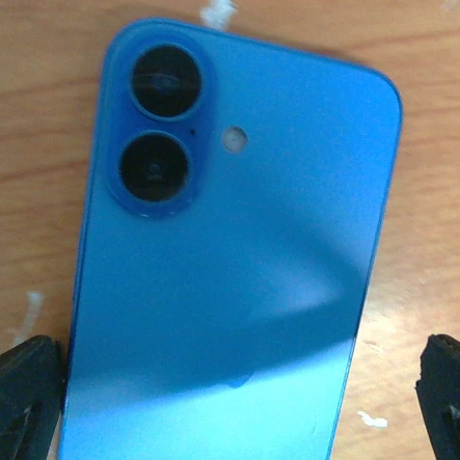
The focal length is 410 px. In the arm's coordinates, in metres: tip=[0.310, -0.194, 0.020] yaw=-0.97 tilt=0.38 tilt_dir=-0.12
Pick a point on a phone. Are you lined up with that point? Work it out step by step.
Phone: at (243, 153)
Where the gripper would land: (236, 354)
Gap right in the image ~ 0.002 m
Gap up in the image ~ 0.049 m
Image right, in the arm's axes = (cos(yaw), sin(yaw)) = (cos(-0.97), sin(-0.97)) = (0.565, -0.825)
Image up, in the arm's axes = (-sin(yaw), cos(yaw)) = (0.825, 0.565)
Move = gap right * image right + gap up * image up = 0.002 * (0.565, -0.825) + 0.049 * (0.825, 0.565) = (0.042, 0.026) m
New position = tip + move = (0.310, -0.194) + (0.042, 0.026) = (0.352, -0.168) m
Distance to move = sqrt(0.042**2 + 0.026**2) = 0.049 m
Lined up (within 0.02 m)? 0.049 >= 0.02, so no
